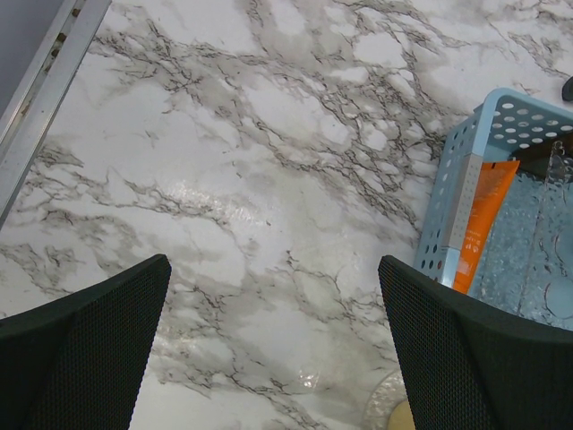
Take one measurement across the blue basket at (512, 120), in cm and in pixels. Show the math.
Actual size ≈ 16.6 cm
Edges: (417, 251), (535, 99)
Size in the image = √((535 - 417)² + (251 - 99)²) = 192 px
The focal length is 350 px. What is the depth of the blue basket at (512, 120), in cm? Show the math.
Depth = focal length · actual size / size in the image = 350 · 16.6 / 192 = 30.3 cm
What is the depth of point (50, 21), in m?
0.345
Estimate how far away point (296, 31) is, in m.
0.360
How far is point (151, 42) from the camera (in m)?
0.338
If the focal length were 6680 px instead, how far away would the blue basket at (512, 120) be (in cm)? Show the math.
Depth = focal length · actual size / size in the image = 6680 · 16.6 / 192 = 577.5 cm
